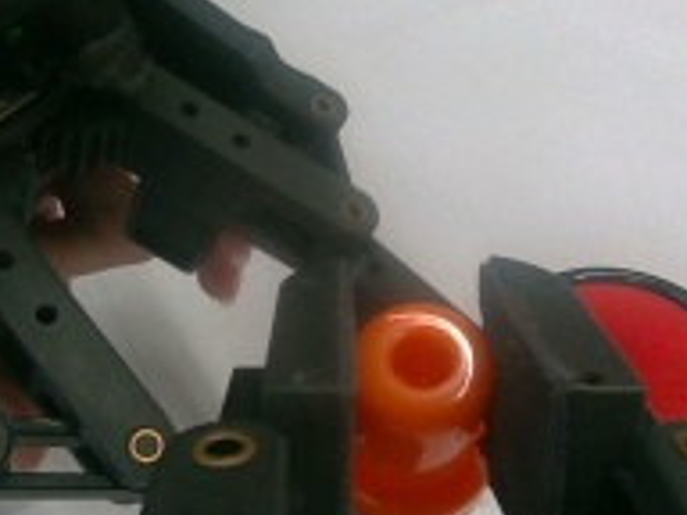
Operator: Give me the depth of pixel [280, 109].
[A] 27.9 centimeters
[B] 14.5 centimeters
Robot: [B] 14.5 centimeters
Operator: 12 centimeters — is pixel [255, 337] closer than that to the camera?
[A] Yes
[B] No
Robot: [B] No
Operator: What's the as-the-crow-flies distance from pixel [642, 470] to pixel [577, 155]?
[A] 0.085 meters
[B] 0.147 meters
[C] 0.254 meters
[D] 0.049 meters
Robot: [C] 0.254 meters
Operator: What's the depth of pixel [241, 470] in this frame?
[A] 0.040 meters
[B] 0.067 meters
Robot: [B] 0.067 meters
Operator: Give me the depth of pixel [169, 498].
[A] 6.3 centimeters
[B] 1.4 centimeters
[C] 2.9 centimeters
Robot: [A] 6.3 centimeters
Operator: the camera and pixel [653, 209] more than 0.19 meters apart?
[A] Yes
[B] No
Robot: [A] Yes
